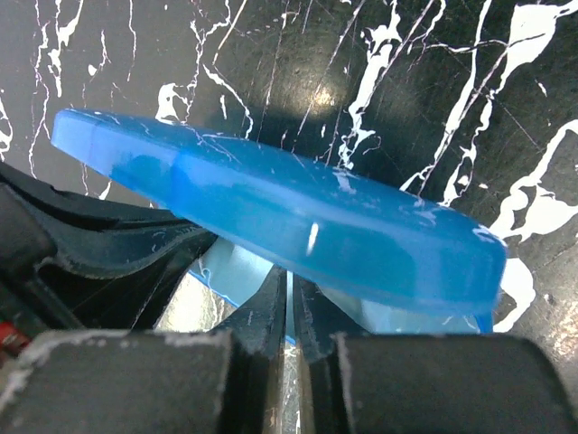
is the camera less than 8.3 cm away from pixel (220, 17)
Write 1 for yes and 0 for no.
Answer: 0
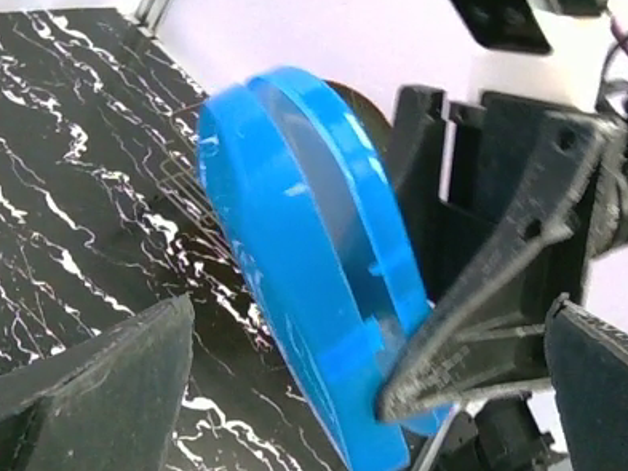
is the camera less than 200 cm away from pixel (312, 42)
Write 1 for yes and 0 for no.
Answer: 1
